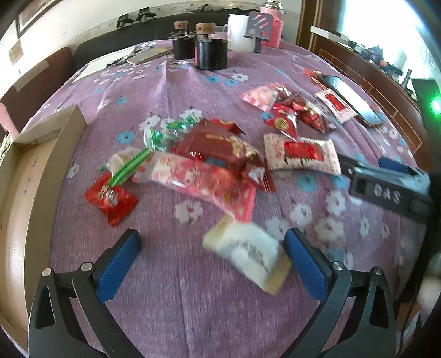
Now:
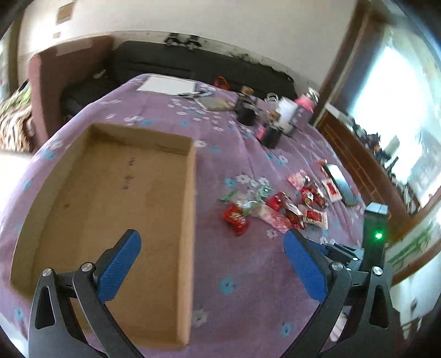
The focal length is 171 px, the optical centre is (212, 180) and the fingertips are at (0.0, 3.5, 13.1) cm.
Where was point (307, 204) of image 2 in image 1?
[281, 130]
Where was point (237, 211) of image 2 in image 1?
[105, 181]
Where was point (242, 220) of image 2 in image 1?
[108, 198]
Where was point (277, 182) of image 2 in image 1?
[221, 108]
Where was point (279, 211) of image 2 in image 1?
[204, 160]
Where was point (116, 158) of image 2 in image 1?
[28, 163]
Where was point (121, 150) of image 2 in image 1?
[34, 153]
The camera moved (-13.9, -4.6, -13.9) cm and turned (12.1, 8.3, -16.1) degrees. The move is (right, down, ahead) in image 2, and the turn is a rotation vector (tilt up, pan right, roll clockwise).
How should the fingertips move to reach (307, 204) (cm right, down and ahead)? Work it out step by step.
Match in image 1: (281, 130)
Lens distortion: too large to triangulate
Estimated depth: about 30.0 cm
Right of the camera: about 19.0 cm
Down from the camera: about 4.7 cm
Offset = (right, down, depth) - fingertips = (19.0, 4.7, 30.0) - (0.0, 3.5, 13.1) = (19.0, 1.2, 16.9) cm
Between the fingers? no
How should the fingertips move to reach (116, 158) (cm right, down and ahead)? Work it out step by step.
Match in image 1: (28, 163)
Lens distortion: too large to triangulate
Estimated depth: about 25.4 cm
Right of the camera: about -16.2 cm
Down from the camera: about -3.8 cm
Offset = (right, down, depth) - fingertips = (-16.2, -3.8, 25.4) - (0.0, 3.5, 13.1) = (-16.2, -7.3, 12.3) cm
Between the fingers? no
